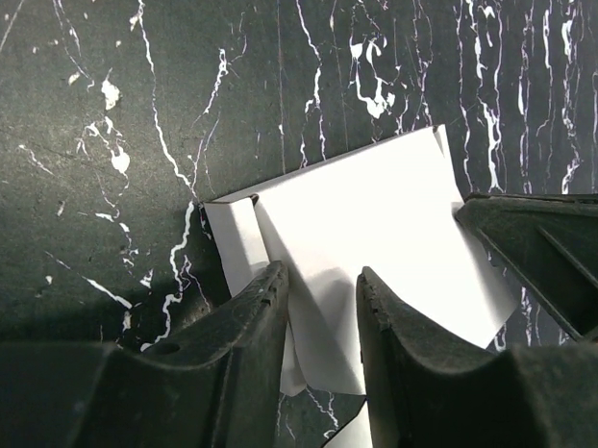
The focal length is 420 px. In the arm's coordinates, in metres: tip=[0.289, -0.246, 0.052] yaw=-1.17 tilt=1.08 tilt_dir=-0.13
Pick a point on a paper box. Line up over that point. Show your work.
Paper box: at (356, 212)
Going straight down, the gripper lands at: (319, 270)
Error right in the image ≈ 0.024 m
Error up in the image ≈ 0.020 m
Image right, in the arm's axes = (cos(yaw), sin(yaw)) = (cos(-1.17), sin(-1.17)) = (0.390, -0.921)
Image up, in the arm's axes = (-sin(yaw), cos(yaw)) = (0.921, 0.390)
Move = error right × image right + error up × image up = 0.024 × (0.390, -0.921) + 0.020 × (0.921, 0.390) = (0.028, -0.014) m
New position = tip + move = (0.289, -0.246) + (0.028, -0.014) = (0.317, -0.260) m
Length of the move = √(0.028² + (-0.014)²) = 0.031 m
Lined up before moving (within 0.02 m)? 0.031 ≥ 0.02, so no
